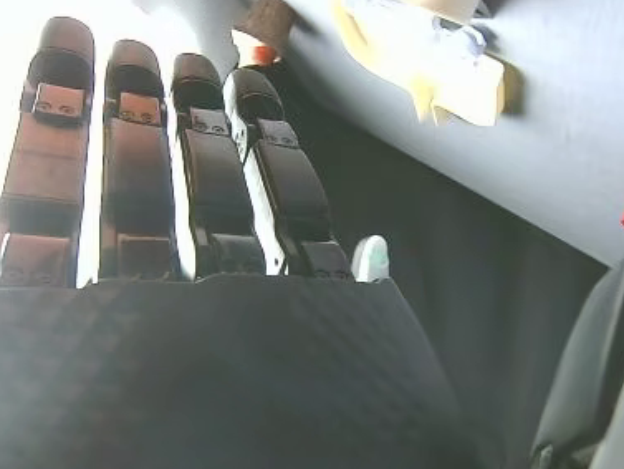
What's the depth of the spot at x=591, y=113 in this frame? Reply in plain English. Close to 41.5 centimeters.
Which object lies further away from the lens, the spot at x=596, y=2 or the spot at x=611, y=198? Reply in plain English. My answer is the spot at x=611, y=198.
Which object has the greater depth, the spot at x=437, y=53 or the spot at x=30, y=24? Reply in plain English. The spot at x=30, y=24 is the more distant one.
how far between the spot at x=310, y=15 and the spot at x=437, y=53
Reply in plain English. About 19.0 centimeters apart.
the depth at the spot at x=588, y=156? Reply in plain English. 48.5 centimeters or so.
